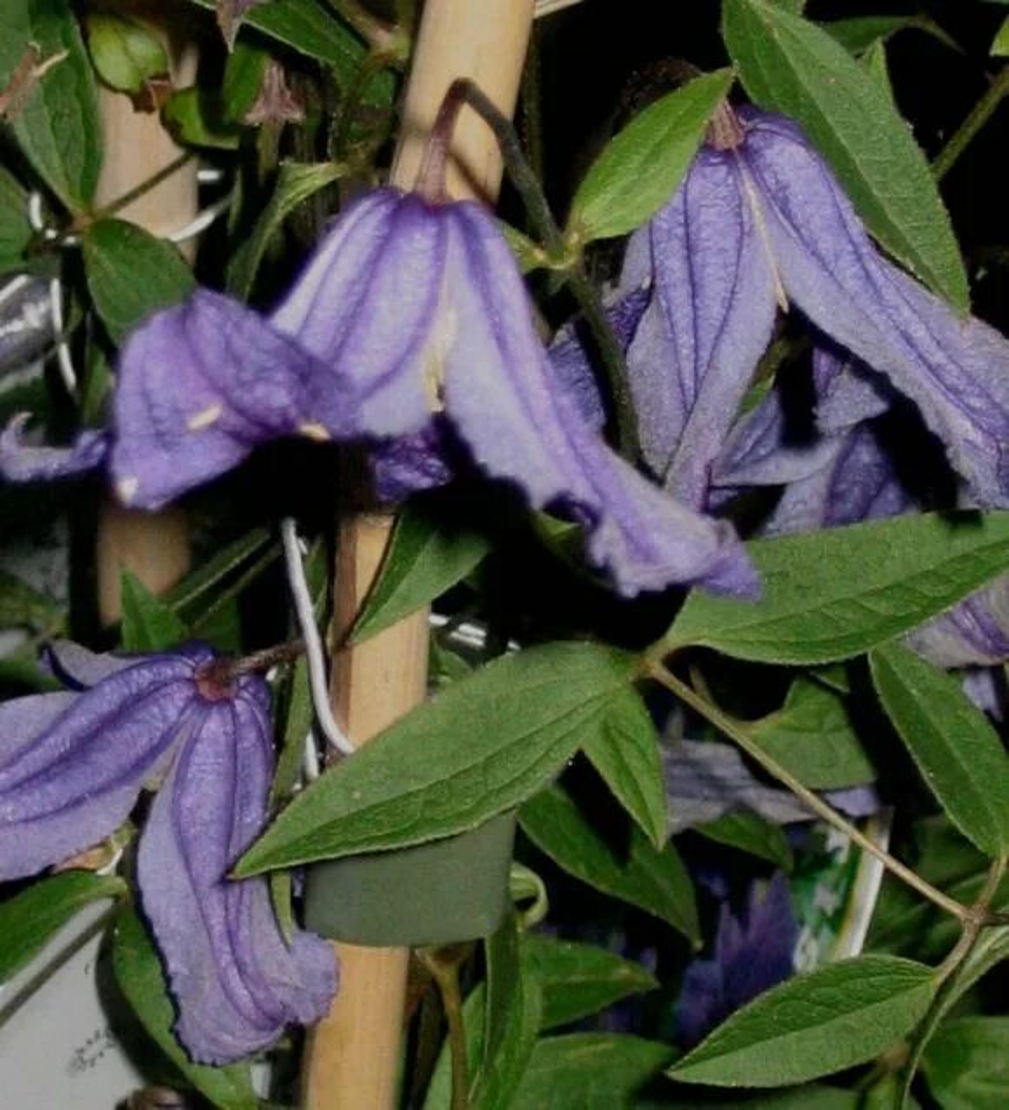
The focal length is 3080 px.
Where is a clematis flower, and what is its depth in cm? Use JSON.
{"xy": [399, 387], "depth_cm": 28.5}
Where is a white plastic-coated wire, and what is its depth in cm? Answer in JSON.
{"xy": [310, 637], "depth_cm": 35.7}
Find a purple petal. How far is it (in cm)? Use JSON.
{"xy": [557, 430], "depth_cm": 28.1}
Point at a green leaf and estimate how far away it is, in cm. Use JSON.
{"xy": [453, 759], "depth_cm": 33.3}
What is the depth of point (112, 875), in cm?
39.9
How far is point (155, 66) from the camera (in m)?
0.41
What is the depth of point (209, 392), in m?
0.27
